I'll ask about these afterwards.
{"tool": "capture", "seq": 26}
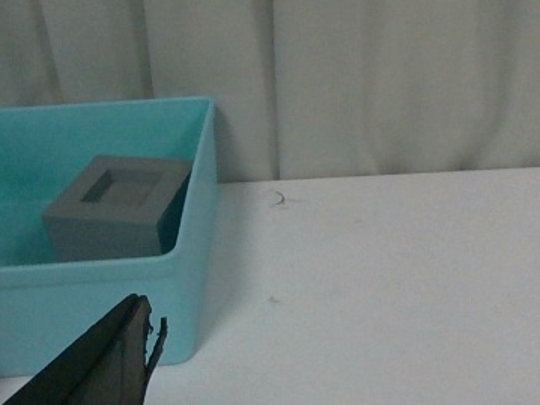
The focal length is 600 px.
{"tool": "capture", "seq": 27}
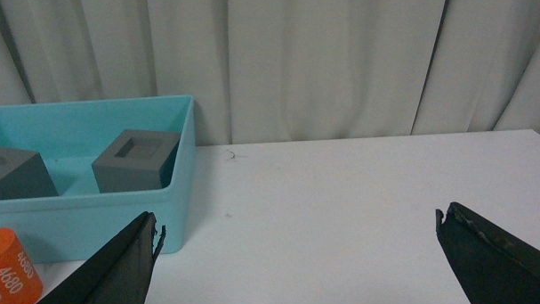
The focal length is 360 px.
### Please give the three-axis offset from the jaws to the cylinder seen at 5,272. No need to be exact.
248 millimeters to the left, 213 millimeters down and 148 millimeters forward

